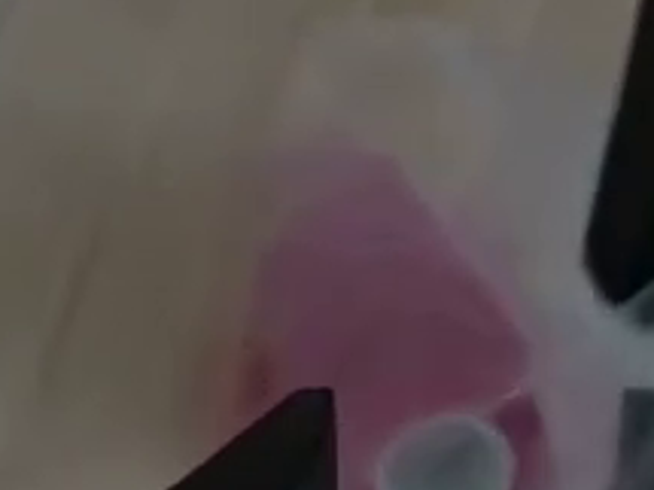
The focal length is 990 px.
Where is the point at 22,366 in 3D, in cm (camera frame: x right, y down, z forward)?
(-7.3, 2.9, 24.3)

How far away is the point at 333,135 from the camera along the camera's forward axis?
0.841 feet

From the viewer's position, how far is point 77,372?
0.807 ft

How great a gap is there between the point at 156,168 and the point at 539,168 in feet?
0.338

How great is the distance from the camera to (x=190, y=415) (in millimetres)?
253

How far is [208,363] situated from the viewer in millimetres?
253

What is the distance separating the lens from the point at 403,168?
0.857ft

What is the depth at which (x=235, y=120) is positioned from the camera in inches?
9.87

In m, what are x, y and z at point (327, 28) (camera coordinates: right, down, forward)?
(0.000, -0.055, 0.254)

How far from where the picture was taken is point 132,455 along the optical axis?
0.250 m

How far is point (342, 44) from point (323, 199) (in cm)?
4.0

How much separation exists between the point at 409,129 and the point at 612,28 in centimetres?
6.6

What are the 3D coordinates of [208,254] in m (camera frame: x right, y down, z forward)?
(-0.029, 0.002, 0.251)

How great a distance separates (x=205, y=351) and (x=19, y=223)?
54 mm

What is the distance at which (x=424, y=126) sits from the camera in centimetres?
26.2

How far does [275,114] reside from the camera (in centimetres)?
25.3

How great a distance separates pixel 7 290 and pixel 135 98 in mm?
55

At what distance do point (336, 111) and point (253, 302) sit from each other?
53 mm
